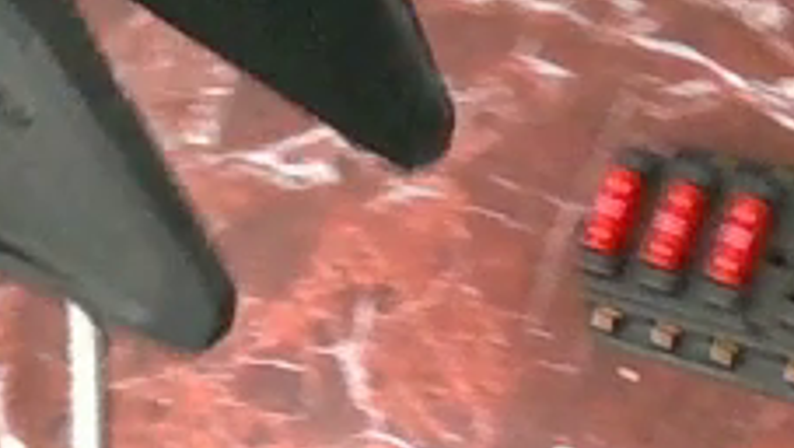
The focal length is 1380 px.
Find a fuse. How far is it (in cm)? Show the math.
Location: (683, 204)
Edge pixels: (657, 268), (691, 184)
Size in pixels = sqrt((691 - 657)^2 + (268 - 184)^2) = 91 px
True size ≈ 2.0 cm
Distance from the camera = focal length * true size / size in pixels = 1380 * 2.0 / 91 = 30.3 cm
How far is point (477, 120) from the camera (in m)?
0.369
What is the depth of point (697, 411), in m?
0.326
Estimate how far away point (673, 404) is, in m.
0.329
